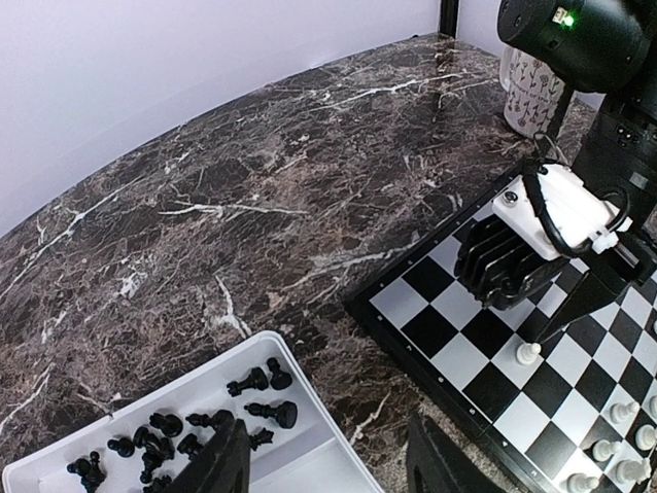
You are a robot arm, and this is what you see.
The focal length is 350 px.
The z-distance from the camera to pixel (x=474, y=417) is 8 inches.
Relative to the camera, pixel (x=390, y=101) sits at a depth of 18 inches.
The actual distance between pixel (x=390, y=101) and pixel (x=78, y=39) is close to 17 inches.
The camera sees pixel (x=78, y=39) at a depth of 13 inches.
